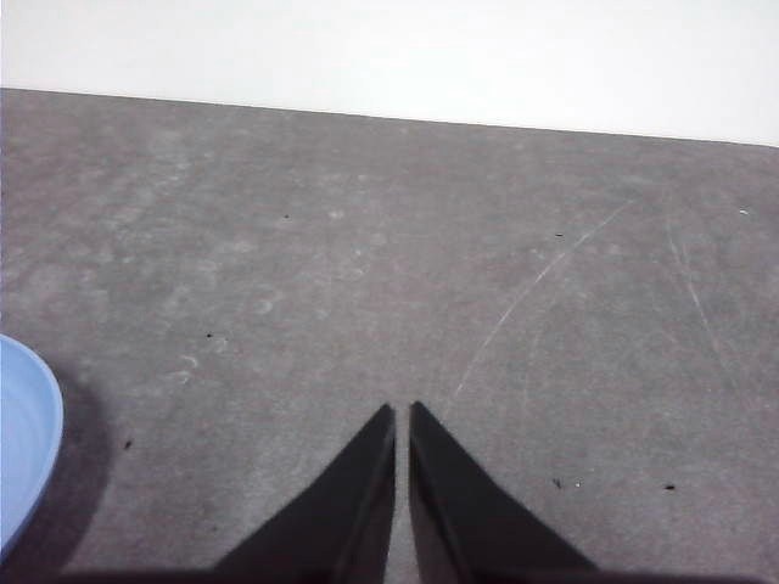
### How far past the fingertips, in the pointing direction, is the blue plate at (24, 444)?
0.098 metres

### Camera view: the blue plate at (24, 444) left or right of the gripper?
left

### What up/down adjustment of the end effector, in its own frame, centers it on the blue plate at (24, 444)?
down 0.080 metres

